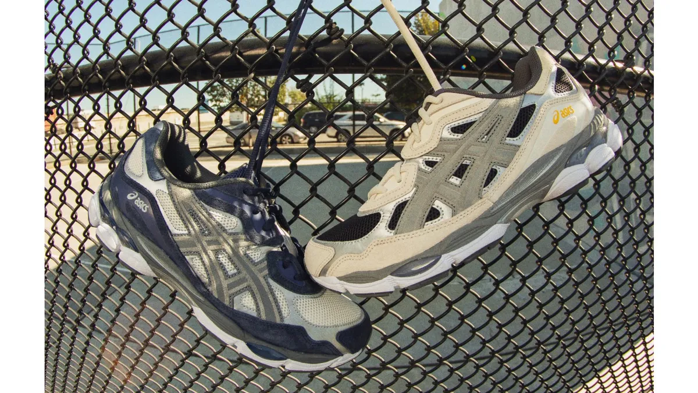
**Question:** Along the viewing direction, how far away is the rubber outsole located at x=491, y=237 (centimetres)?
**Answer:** 47.2 centimetres

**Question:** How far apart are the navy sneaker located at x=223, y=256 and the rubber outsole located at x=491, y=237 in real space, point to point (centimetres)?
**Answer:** 23.5 centimetres

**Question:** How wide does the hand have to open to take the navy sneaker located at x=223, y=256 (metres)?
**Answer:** 0.118 metres

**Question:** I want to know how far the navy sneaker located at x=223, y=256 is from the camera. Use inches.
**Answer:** 18.3 inches

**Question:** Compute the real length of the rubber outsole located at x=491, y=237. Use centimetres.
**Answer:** 28.5 centimetres

